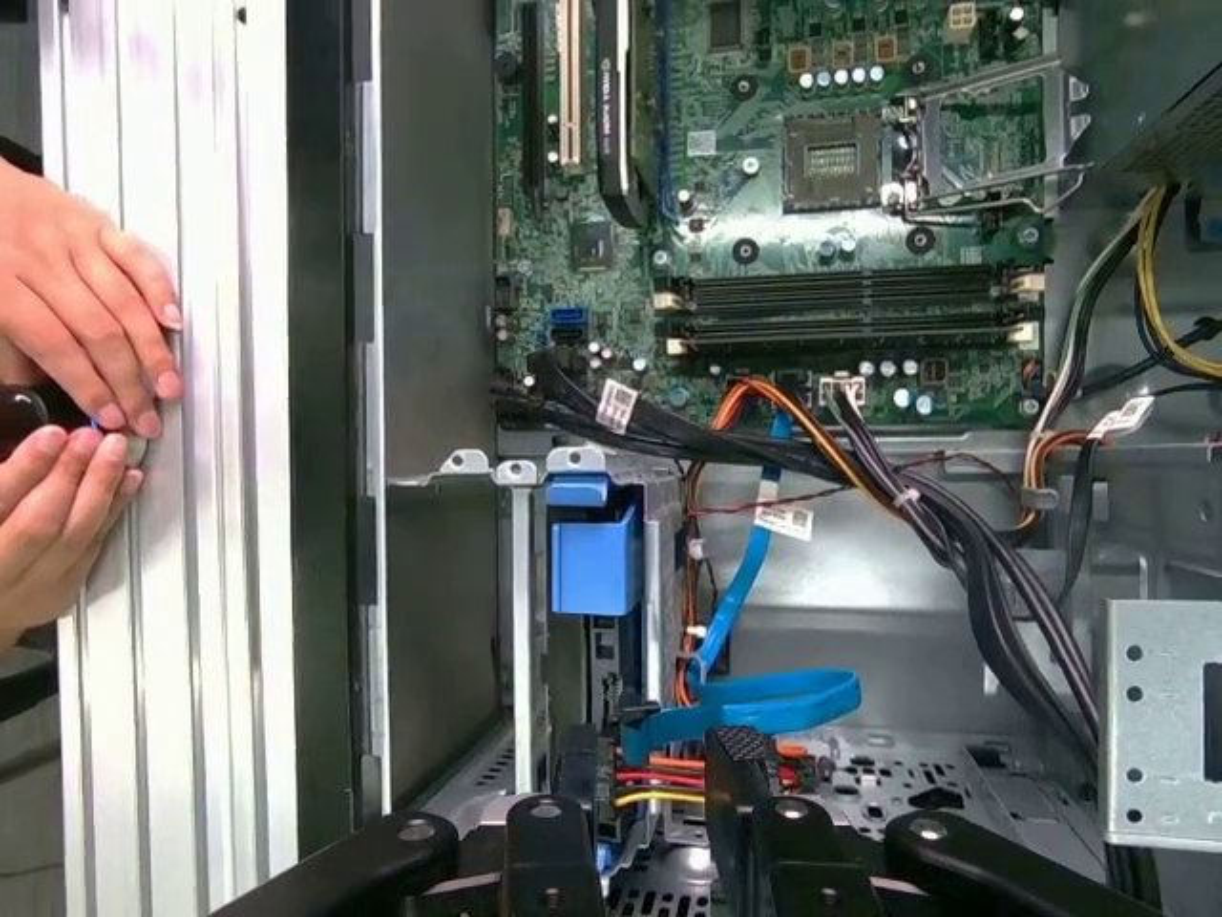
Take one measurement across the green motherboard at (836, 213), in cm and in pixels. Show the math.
True size ≈ 24.5 cm
Edges: (497, 213), (1043, 213)
Size in pixels = 1043 - 497 = 546 px
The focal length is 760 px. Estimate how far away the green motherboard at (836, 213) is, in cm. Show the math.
Depth = focal length × true size / size in pixels = 760 × 24.5 / 546 = 34.1 cm
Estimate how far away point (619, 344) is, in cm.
35.9
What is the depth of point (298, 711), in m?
0.221
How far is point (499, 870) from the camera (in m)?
0.109
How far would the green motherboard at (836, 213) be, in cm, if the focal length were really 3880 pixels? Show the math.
Depth = focal length × true size / size in pixels = 3880 × 24.5 / 546 = 174.1 cm
